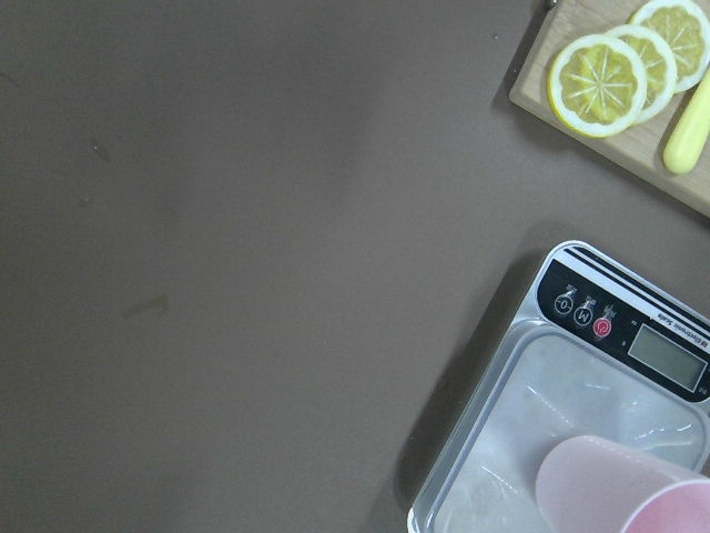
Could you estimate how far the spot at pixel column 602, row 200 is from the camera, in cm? Its depth is about 32.9 cm.
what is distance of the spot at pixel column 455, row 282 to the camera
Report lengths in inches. Depth: 12.5 in.
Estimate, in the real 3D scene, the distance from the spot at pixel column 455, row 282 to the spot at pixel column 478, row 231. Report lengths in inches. It's about 1.4 in.
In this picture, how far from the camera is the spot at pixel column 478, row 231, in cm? I'd say 31.8 cm.
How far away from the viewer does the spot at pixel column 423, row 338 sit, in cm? Around 31.7 cm.
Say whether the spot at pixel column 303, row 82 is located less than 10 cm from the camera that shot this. No
